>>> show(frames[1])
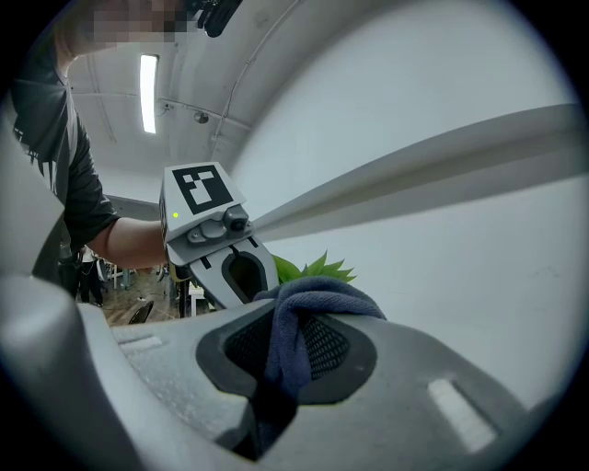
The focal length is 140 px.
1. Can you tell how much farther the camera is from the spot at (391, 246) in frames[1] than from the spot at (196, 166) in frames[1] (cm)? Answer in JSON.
{"result_cm": 32.3}
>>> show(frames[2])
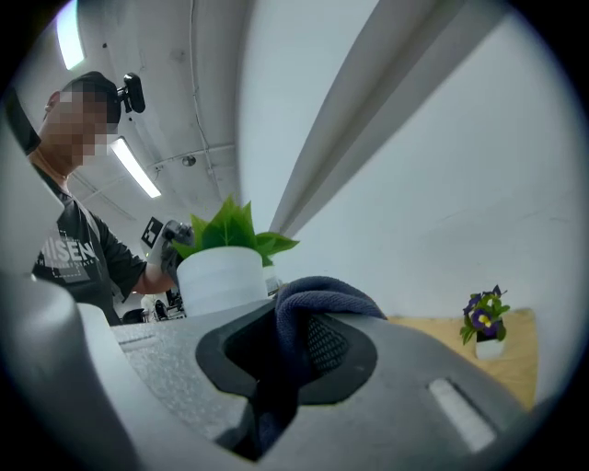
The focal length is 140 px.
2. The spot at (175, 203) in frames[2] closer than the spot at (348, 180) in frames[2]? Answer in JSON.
{"result": false}
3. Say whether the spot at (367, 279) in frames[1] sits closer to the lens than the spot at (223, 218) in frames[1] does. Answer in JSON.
{"result": false}
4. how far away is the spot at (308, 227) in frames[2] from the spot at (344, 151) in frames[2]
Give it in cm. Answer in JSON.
{"result_cm": 53.4}
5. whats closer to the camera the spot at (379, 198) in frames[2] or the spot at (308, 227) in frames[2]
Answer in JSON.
{"result": "spot at (379, 198) in frames[2]"}
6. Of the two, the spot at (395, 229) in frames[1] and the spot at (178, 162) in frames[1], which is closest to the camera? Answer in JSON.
{"result": "spot at (395, 229) in frames[1]"}
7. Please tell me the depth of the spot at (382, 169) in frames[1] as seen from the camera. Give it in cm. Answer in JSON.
{"result_cm": 42.0}
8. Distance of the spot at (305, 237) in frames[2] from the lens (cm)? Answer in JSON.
{"result_cm": 102.3}
